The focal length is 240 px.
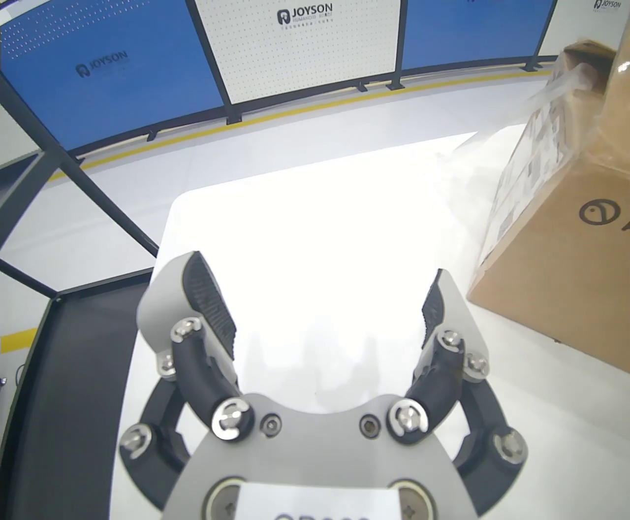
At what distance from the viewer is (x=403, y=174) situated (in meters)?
0.363

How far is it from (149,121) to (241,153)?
0.945 meters

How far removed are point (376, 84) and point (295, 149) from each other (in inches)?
48.57

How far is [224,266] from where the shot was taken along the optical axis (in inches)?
11.86

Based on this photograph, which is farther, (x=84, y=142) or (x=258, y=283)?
(x=84, y=142)

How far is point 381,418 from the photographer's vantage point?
2.38 inches

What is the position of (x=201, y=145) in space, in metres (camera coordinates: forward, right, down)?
(1.828, -0.952, -0.919)

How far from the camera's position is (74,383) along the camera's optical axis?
0.478 metres

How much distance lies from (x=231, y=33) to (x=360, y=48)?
3.281 ft

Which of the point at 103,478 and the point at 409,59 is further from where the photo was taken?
the point at 409,59

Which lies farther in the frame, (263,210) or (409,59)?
(409,59)

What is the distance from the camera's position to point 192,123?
1.963m

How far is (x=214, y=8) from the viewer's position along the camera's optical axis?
1446 millimetres

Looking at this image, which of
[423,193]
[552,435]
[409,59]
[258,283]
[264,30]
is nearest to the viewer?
[552,435]

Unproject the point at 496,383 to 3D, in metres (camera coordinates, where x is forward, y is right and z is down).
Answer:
(0.194, 0.152, 0.106)

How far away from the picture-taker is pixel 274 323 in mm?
250

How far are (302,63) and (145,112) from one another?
4.360 ft

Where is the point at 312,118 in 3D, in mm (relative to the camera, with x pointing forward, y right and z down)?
(1892, -64, -1163)

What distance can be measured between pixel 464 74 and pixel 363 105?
3.864ft

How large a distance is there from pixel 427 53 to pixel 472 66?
551 mm

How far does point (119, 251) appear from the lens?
1232 mm

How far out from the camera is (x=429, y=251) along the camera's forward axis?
27.9 cm

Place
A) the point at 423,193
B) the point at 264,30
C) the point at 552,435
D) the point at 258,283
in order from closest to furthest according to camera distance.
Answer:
the point at 552,435
the point at 258,283
the point at 423,193
the point at 264,30
